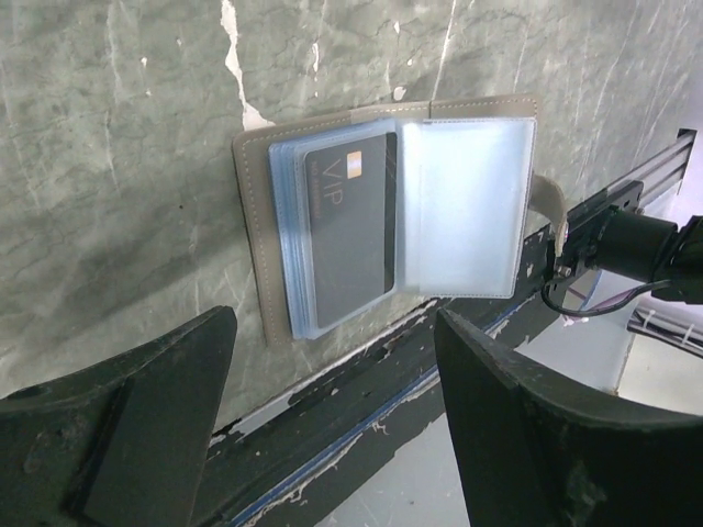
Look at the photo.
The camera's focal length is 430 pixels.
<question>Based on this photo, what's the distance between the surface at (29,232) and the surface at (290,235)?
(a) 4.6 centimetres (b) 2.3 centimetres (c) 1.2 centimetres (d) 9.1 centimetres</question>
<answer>d</answer>
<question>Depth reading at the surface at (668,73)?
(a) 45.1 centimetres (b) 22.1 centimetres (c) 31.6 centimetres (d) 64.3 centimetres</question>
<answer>a</answer>
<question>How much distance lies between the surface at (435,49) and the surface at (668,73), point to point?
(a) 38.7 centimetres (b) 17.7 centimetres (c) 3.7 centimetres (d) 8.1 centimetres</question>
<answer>a</answer>
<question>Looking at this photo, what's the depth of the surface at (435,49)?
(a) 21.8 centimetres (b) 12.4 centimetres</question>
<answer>a</answer>
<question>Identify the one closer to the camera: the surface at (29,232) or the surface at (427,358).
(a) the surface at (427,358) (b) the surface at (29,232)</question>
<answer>b</answer>
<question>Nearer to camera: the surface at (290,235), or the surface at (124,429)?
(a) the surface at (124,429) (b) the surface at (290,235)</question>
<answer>a</answer>
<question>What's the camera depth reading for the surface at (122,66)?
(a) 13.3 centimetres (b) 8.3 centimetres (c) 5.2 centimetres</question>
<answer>a</answer>
